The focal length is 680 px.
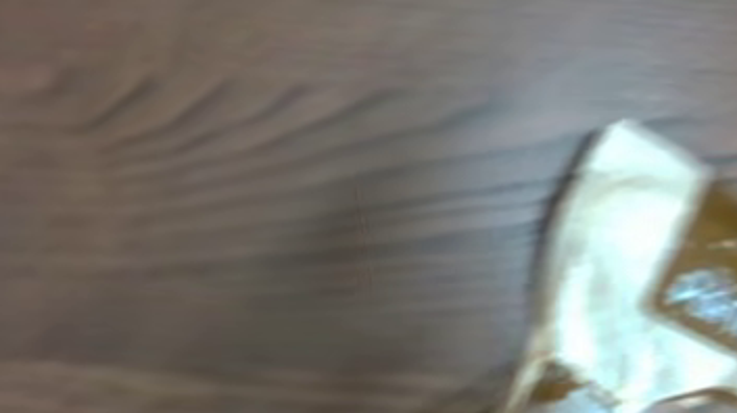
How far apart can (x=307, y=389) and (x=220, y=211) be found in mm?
83

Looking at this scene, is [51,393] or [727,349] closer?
[727,349]

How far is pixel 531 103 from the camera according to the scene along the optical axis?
285 mm

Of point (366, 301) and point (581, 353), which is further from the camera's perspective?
point (366, 301)

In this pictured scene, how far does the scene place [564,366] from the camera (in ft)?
0.867

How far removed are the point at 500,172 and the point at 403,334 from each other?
0.264 ft

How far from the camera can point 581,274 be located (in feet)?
0.831

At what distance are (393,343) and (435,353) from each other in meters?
0.018

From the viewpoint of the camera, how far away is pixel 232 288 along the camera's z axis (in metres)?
0.297

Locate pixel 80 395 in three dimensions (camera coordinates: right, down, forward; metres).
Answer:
(-0.119, 0.080, 0.304)

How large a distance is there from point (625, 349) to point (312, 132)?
15.6 cm

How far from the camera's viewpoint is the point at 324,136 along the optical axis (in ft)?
0.966

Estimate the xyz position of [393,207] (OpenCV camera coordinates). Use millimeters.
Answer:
(11, 1, 291)

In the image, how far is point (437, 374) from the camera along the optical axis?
0.287 m

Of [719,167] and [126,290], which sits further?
[126,290]

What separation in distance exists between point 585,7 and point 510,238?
104 mm

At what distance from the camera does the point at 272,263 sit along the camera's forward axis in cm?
29.6

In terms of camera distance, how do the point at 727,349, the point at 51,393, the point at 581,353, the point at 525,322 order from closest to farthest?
the point at 727,349
the point at 581,353
the point at 525,322
the point at 51,393

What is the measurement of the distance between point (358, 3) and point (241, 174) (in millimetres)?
86

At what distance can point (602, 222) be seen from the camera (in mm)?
249

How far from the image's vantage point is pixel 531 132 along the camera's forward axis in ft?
0.934

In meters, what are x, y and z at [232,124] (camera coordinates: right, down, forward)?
(-0.054, -0.034, 0.299)

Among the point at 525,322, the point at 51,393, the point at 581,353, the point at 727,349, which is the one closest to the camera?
the point at 727,349
